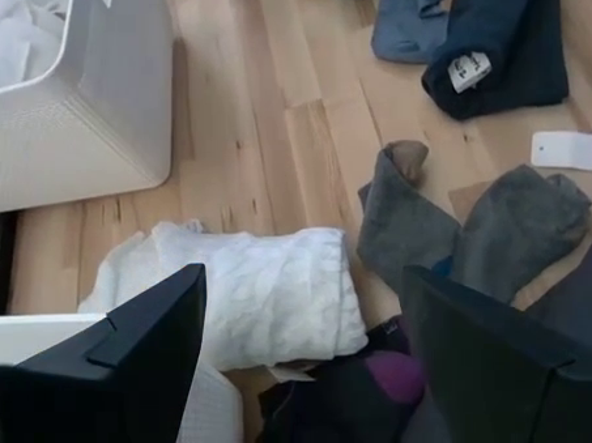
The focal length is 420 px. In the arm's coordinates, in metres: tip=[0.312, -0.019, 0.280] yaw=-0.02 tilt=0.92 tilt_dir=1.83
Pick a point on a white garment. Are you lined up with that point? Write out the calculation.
White garment: pixel (282, 307)
Spot straight below the gripper: (391, 391)
Offset right in the picture ≈ -0.065 m
Offset up in the picture ≈ 0.055 m
Picture right, in the arm's axes = (cos(yaw), sin(yaw)) = (cos(-0.02), sin(-0.02)) = (1.000, -0.020)
Picture up, in the arm's axes = (-sin(yaw), cos(yaw)) = (0.020, 1.000)
Move = offset right × picture right + offset up × picture up = -0.065 × (1.000, -0.020) + 0.055 × (0.020, 1.000) = (-0.064, 0.056) m
Target = tip + move = (0.312, -0.019) + (-0.064, 0.056) = (0.248, 0.037) m
Length of the move = √((-0.064)² + 0.056²) = 0.085 m
Lined up (within 0.02 m)? 0.085 ≥ 0.02, so no
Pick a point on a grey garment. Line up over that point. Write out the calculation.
Grey garment: pixel (527, 226)
Spot straight below the gripper: (391, 391)
Offset right in the picture ≈ 0.120 m
Offset up in the picture ≈ 0.117 m
Picture right, in the arm's axes = (cos(yaw), sin(yaw)) = (cos(-0.02), sin(-0.02)) = (1.000, -0.020)
Picture up, in the arm's axes = (-sin(yaw), cos(yaw)) = (0.020, 1.000)
Move = offset right × picture right + offset up × picture up = 0.120 × (1.000, -0.020) + 0.117 × (0.020, 1.000) = (0.122, 0.115) m
Target = tip + move = (0.312, -0.019) + (0.122, 0.115) = (0.434, 0.096) m
Length of the move = √(0.122² + 0.115²) = 0.168 m
Lined up before the move (within 0.02 m)? 0.168 ≥ 0.02, so no
